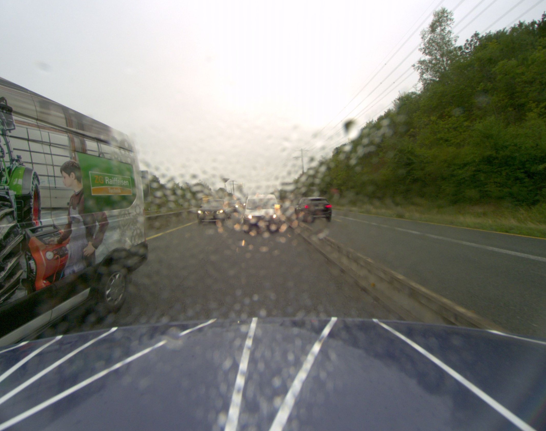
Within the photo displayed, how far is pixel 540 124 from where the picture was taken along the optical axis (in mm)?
14296

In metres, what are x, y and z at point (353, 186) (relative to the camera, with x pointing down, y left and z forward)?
(-4.05, -10.79, 32.61)

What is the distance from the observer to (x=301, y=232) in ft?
31.7

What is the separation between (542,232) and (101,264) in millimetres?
12983

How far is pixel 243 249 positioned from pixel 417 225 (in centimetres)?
989

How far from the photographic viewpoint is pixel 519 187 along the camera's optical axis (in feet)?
41.0

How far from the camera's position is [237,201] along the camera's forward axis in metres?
31.9

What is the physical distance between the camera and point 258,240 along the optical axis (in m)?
9.72

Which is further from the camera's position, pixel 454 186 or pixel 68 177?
pixel 454 186

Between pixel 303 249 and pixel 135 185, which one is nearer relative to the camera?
pixel 135 185

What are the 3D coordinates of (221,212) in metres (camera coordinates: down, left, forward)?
(-0.21, 3.42, 15.06)

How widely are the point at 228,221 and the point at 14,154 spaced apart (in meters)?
16.0

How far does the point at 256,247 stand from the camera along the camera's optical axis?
27.1 ft

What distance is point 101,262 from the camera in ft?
9.45

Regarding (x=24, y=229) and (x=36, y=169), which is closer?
(x=24, y=229)

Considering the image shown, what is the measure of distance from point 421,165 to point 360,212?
6.21 metres

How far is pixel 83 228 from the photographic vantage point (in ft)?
8.54

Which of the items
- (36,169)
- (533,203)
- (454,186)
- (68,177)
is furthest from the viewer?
(454,186)

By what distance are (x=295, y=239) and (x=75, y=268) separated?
7.86 meters

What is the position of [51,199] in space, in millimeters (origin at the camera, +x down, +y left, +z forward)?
(-160, 2223, 2169)

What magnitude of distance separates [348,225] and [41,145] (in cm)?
1346

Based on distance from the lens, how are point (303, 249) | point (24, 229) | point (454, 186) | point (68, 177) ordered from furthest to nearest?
point (454, 186)
point (303, 249)
point (68, 177)
point (24, 229)

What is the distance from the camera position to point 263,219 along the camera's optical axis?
34.8 ft
